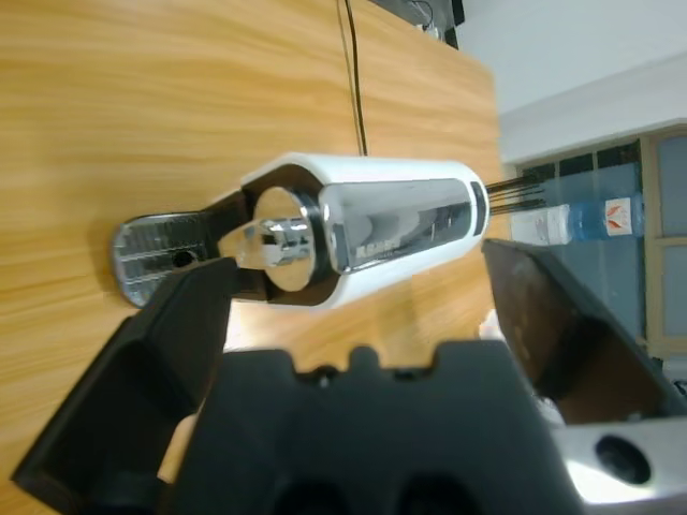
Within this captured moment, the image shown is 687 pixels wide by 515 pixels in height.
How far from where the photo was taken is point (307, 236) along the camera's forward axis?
0.18 m

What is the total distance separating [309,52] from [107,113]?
27.0 cm

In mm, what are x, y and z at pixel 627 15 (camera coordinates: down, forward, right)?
(-1432, 1638, 1507)

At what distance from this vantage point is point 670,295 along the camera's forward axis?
5.629 ft

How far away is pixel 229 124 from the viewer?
34.7 centimetres

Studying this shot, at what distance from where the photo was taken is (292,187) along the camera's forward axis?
0.20m

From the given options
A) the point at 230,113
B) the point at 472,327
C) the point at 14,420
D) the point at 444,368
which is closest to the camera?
the point at 444,368

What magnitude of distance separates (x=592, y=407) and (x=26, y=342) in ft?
1.11

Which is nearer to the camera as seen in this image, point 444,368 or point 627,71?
point 444,368

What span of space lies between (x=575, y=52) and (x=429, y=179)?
7.749 feet

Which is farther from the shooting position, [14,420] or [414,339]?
[414,339]

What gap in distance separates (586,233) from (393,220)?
7.316ft

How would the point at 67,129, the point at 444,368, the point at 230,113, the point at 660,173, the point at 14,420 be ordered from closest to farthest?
the point at 444,368 < the point at 14,420 < the point at 67,129 < the point at 230,113 < the point at 660,173

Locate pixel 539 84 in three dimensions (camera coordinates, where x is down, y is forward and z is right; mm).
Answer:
(-1195, 1944, 1161)

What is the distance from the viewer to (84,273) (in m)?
0.26

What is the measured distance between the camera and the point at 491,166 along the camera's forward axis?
853mm

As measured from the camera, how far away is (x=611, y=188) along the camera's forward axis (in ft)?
5.95

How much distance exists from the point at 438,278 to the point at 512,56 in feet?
7.11

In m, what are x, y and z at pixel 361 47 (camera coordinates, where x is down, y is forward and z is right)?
(-0.359, 0.495, 0.016)

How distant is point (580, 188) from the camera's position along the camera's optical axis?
75.39 inches

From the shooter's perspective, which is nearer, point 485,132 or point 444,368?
point 444,368

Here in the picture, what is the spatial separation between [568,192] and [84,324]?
237.3 centimetres

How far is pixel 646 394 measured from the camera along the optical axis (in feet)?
0.20
